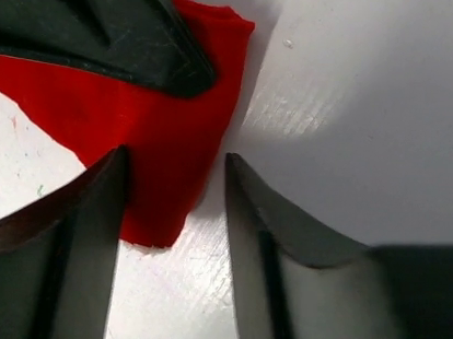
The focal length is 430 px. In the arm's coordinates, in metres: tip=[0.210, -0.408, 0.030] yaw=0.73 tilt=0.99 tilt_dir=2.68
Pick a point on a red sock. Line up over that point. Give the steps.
Red sock: pixel (93, 113)
Spot straight below the gripper: (185, 159)
Offset right in the image ≈ -0.048 m
Offset up in the image ≈ 0.016 m
Image right, in the arm's axes = (cos(yaw), sin(yaw)) = (cos(0.73), sin(0.73)) = (0.745, 0.667)
Image up, in the arm's axes = (-sin(yaw), cos(yaw)) = (-0.667, 0.745)
Move = offset right × image right + offset up × image up = -0.048 × (0.745, 0.667) + 0.016 × (-0.667, 0.745) = (-0.046, -0.020) m
Target = tip + move = (0.210, -0.408) + (-0.046, -0.020) = (0.164, -0.428) m
Length of the move = √((-0.046)² + (-0.020)²) = 0.050 m
Lined up before the move (within 0.02 m)? 0.050 ≥ 0.02, so no
